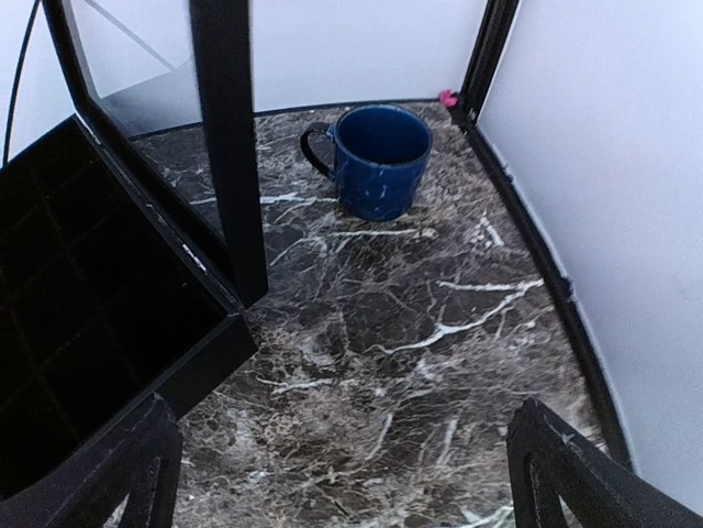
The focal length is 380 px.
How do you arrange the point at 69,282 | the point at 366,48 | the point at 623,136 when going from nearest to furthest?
1. the point at 69,282
2. the point at 623,136
3. the point at 366,48

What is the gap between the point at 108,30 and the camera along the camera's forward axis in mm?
250

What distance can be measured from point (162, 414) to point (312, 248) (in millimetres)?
282

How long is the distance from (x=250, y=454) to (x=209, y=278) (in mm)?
137

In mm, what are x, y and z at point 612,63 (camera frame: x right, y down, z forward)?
(269, -197, 271)

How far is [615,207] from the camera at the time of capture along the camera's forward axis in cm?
31.1

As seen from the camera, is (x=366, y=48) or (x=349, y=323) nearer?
(x=349, y=323)

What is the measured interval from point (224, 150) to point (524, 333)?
0.304m

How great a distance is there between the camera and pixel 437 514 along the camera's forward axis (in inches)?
9.38

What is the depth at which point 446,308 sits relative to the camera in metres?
0.331

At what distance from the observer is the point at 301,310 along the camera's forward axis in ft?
1.058

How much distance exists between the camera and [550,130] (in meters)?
0.388

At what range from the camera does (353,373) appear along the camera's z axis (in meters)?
0.296

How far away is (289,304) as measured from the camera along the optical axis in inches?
12.79

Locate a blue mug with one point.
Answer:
(379, 160)

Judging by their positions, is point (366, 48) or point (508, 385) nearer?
point (508, 385)

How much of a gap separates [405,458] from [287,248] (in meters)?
0.214

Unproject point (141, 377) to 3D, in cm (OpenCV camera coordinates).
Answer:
(-14.0, 8.1, 23.0)
